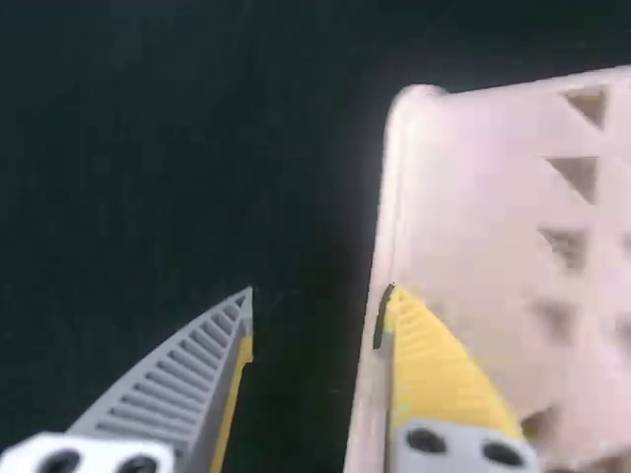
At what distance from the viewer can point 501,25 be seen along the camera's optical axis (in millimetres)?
178

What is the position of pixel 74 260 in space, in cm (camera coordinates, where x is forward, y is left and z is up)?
(17.5, 9.4, -1.0)

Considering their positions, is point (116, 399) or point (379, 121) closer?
point (116, 399)

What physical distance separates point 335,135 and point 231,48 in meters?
0.051

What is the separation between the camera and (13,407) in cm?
17.7

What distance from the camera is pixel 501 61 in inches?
7.05

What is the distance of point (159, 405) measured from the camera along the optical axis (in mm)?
86

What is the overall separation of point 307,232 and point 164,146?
65 millimetres

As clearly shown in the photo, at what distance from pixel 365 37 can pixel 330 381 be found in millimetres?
137

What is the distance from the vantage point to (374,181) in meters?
0.179

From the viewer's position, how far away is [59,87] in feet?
0.555

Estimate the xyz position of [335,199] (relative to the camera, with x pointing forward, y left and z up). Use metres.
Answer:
(0.176, -0.008, 0.014)

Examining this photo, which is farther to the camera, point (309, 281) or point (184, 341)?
point (309, 281)

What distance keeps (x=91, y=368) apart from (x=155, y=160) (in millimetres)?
87

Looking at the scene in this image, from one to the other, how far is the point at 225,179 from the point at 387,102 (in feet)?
0.234

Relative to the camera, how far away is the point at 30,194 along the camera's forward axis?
17.1cm

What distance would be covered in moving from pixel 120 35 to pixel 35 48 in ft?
0.106

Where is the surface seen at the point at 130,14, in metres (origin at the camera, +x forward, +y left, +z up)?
(0.165, 0.068, 0.082)

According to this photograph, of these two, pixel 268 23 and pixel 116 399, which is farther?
pixel 268 23

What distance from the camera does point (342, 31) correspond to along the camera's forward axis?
0.170 meters

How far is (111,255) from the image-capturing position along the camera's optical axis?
0.579 feet
